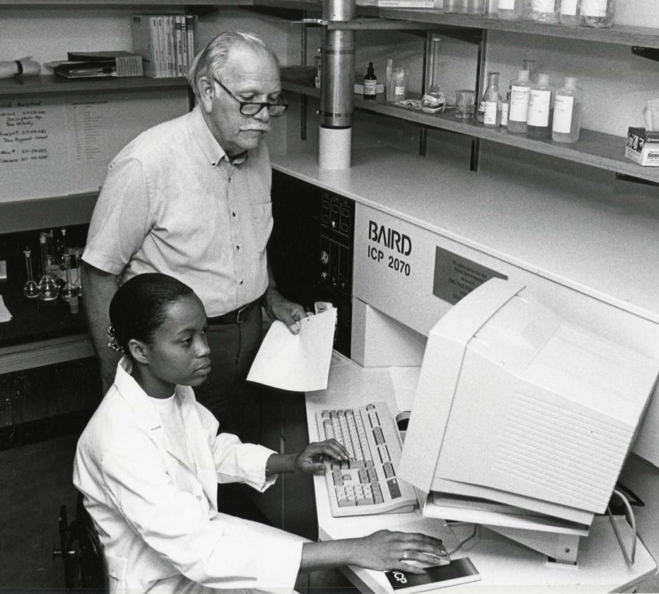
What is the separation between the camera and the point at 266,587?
1424mm

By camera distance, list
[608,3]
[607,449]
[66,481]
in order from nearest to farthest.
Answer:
[607,449], [608,3], [66,481]

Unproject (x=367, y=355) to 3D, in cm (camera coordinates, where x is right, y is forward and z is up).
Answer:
(11, 217, -17)

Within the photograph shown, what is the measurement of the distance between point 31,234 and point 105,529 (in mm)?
1834

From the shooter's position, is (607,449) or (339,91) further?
(339,91)

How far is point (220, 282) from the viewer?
2.00m

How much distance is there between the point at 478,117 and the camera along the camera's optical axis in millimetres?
2090

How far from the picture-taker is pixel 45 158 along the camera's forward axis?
3.15 meters

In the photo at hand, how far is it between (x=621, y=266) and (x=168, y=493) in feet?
3.26

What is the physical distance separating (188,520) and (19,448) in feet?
7.22

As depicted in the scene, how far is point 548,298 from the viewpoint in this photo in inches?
60.1

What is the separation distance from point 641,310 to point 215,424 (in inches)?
38.1

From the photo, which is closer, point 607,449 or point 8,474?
point 607,449

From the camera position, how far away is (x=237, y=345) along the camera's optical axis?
2.10 m

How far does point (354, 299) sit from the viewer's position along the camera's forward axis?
2.15 metres

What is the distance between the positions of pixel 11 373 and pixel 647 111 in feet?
8.86

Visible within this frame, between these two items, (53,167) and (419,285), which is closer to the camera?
(419,285)

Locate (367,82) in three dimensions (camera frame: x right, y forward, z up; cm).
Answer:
(12, 247, 70)

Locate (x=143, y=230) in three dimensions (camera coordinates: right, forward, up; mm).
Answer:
(-462, 1880, 166)

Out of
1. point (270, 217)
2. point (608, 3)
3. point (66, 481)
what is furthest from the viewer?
point (66, 481)

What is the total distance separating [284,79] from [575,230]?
1.57m

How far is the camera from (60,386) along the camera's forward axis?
3270 mm

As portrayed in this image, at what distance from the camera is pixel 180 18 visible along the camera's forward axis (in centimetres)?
302
